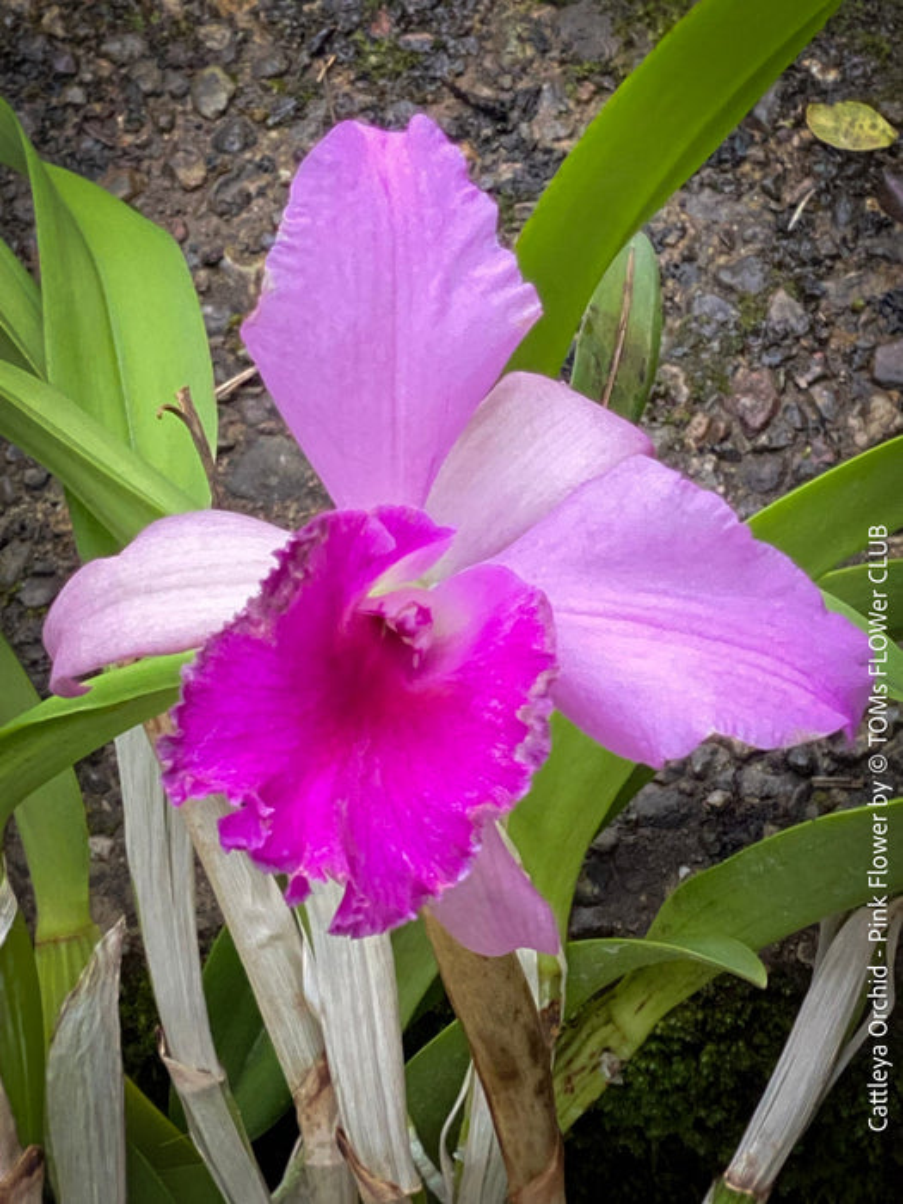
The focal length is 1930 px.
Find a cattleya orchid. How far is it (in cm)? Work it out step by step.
Location: (444, 571)
Edge pixels: (334, 131), (547, 950)
Span in pixels = sqrt((547 - 334)^2 + (950 - 131)^2) = 846 px
True span ≈ 12.9 cm
Distance from the camera = focal length * true span / span in pixels = 1930 * 12.9 / 846 = 29.4 cm
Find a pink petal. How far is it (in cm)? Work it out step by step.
Location: (368, 714)
Edge pixels: (289, 893), (444, 532)
Span in pixels = sqrt((444 - 289)^2 + (893 - 532)^2) = 393 px
True span ≈ 5.8 cm
Distance from the camera = focal length * true span / span in pixels = 1930 * 5.8 / 393 = 28.5 cm
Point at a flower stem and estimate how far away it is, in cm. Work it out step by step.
Location: (508, 1063)
Edge pixels: (425, 912), (552, 1201)
Span in pixels = sqrt((552 - 425)^2 + (1201 - 912)^2) = 316 px
True span ≈ 5.8 cm
Distance from the camera = focal length * true span / span in pixels = 1930 * 5.8 / 316 = 35.4 cm
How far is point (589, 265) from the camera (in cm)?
34.7
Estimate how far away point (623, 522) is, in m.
0.292
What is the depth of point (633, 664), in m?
0.293
